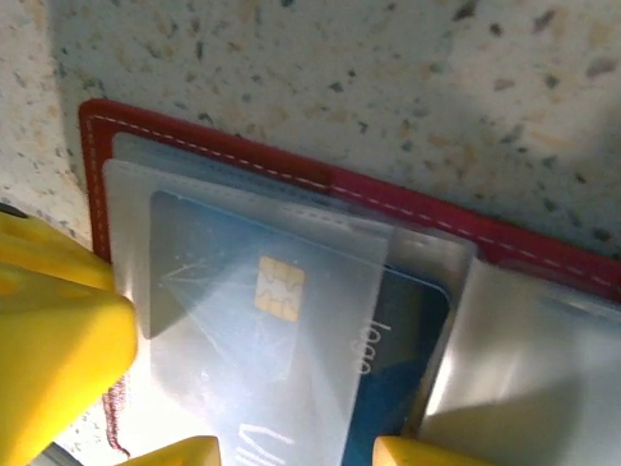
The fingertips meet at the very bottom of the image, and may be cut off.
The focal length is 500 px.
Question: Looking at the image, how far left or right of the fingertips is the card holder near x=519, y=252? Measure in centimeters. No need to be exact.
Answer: 3 centimeters to the right

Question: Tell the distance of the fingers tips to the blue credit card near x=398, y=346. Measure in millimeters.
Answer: 31 millimeters

